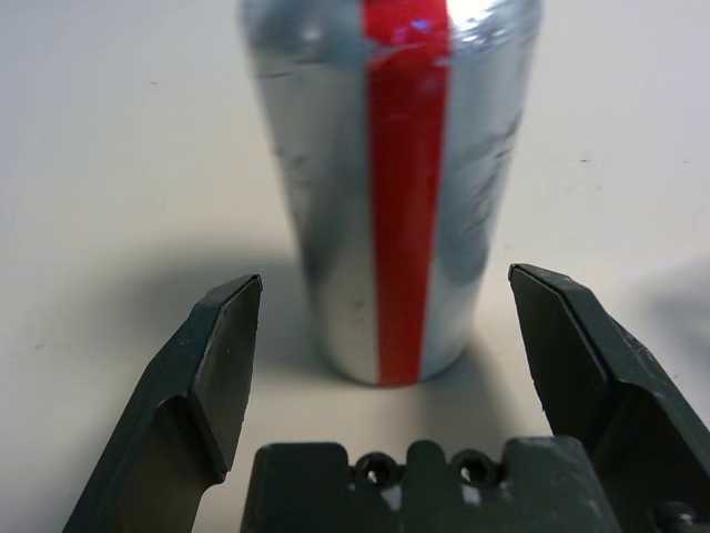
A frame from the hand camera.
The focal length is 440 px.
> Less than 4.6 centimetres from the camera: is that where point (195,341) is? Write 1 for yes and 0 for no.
0
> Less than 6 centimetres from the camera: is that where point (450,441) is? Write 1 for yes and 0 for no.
0
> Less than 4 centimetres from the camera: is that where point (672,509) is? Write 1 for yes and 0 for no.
0
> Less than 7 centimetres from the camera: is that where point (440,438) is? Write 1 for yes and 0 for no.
0
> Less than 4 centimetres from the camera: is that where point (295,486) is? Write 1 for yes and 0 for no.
0
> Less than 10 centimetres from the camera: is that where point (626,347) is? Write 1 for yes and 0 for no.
1
